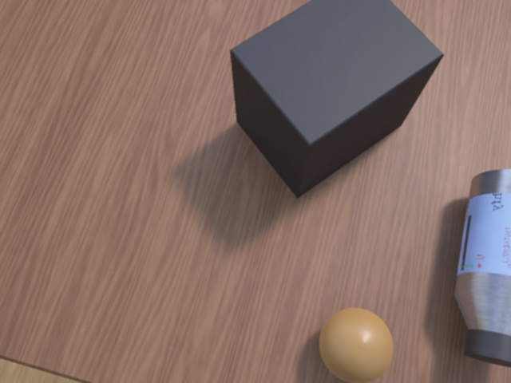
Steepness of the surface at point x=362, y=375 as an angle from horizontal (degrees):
53
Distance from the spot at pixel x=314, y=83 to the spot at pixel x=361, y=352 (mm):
139
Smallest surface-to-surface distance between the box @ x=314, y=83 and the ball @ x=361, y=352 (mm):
75
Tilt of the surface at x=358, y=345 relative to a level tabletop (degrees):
8
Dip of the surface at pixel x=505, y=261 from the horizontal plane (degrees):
23
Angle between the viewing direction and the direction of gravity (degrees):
19
